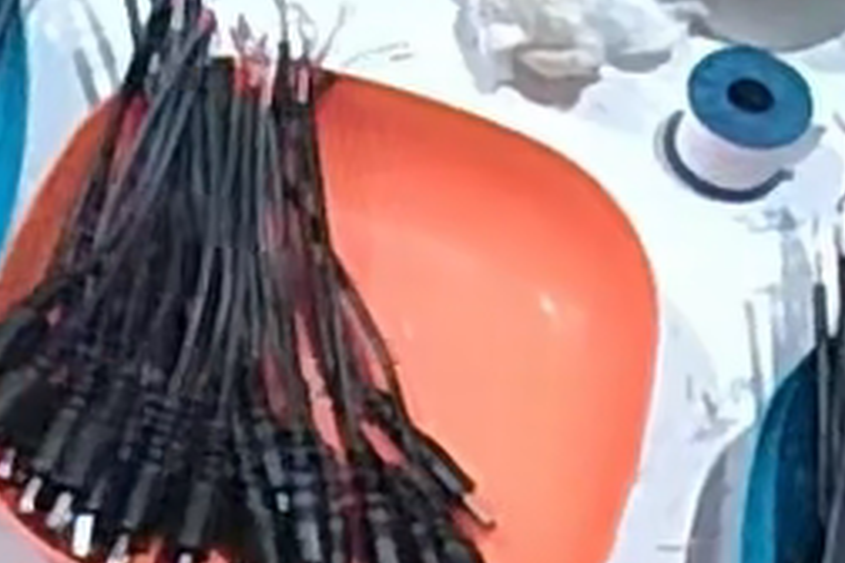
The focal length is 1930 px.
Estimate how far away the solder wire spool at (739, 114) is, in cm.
48.1
